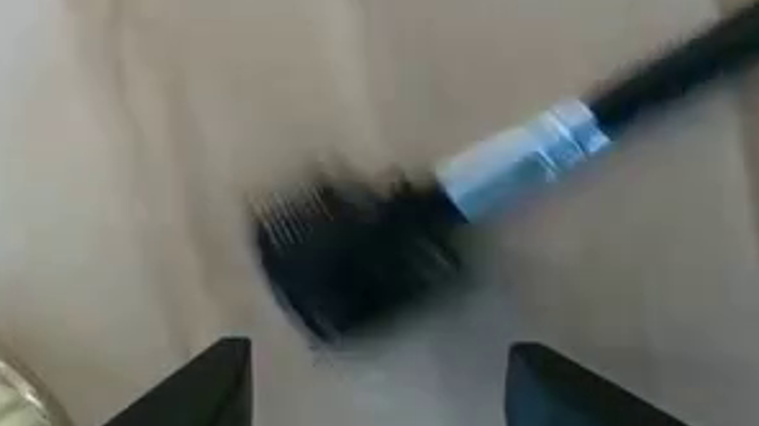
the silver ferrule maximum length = 2.0cm.
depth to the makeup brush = 11.0cm.
